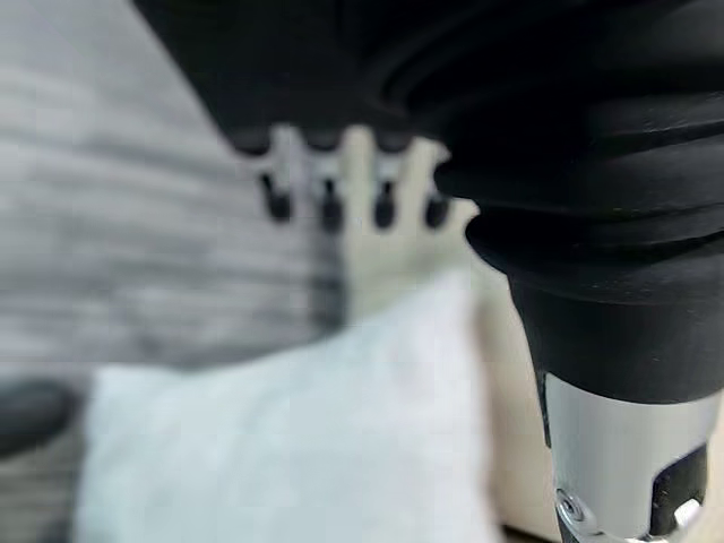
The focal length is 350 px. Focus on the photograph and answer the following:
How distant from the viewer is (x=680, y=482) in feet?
0.350

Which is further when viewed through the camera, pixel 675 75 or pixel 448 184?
pixel 448 184

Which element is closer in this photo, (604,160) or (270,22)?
(604,160)

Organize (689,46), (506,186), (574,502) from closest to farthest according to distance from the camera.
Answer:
(689,46) → (506,186) → (574,502)

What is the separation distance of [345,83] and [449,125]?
0.175ft

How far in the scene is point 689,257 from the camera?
2.70 inches

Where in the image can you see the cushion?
[295,442]

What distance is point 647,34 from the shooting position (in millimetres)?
52

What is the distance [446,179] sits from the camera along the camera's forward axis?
0.085m

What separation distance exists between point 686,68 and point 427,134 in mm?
47

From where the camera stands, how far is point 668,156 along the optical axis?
0.060 meters

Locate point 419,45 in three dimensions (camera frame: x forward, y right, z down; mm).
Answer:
(68, 9, -47)

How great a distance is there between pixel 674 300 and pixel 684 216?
18 mm

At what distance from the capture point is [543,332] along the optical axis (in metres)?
0.100

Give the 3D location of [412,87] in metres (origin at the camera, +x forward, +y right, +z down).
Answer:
(0.078, 0.009, -0.045)

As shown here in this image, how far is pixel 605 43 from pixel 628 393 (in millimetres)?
80

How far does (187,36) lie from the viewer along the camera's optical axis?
9.9cm

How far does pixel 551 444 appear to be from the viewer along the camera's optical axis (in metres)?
0.119
